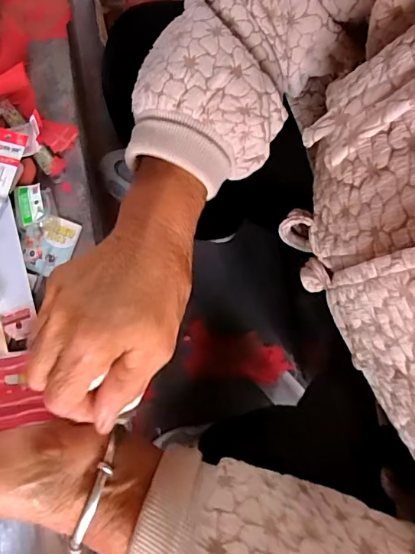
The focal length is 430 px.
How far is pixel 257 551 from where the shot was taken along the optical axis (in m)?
0.253

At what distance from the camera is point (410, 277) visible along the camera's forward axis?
0.636ft

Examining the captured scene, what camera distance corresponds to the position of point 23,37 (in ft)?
1.858

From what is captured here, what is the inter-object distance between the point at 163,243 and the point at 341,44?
0.521ft

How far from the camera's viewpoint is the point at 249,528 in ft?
0.847

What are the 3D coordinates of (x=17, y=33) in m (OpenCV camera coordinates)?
(-0.295, -0.378, 0.564)

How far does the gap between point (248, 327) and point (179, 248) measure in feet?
1.713

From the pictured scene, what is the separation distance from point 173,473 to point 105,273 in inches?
4.52

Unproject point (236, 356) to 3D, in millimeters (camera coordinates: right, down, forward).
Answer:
(31, 99, 748)

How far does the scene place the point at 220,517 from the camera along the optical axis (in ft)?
0.845

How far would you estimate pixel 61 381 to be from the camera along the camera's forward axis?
0.233 meters

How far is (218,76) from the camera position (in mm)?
243

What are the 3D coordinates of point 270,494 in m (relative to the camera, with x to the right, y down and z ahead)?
(0.025, 0.100, 0.280)

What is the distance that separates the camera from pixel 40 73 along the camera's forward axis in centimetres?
56.7

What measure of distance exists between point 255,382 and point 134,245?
20.09 inches

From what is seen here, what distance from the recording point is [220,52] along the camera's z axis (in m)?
0.243
